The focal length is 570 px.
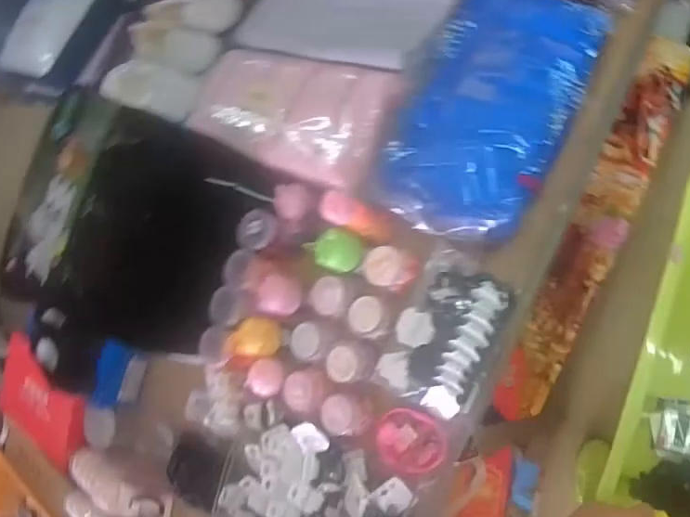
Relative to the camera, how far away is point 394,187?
75.2cm

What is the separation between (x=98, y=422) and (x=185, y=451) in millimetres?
259

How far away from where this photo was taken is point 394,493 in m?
0.693

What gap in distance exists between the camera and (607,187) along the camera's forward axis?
116.3 centimetres

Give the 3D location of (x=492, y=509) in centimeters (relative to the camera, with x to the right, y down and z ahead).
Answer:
(30.2, 55.1, 112.8)

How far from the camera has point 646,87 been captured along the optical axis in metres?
1.145

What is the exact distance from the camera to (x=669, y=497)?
0.728m

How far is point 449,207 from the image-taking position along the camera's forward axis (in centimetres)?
70.7

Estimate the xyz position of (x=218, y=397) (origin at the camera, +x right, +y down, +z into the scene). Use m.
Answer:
(-0.210, 0.211, 0.879)

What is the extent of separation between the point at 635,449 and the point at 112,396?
0.948 m

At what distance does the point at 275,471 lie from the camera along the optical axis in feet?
2.578

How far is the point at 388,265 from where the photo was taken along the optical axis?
755mm

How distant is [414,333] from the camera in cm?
72.9

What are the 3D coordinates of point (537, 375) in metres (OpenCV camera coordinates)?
(0.399, 0.245, 1.120)
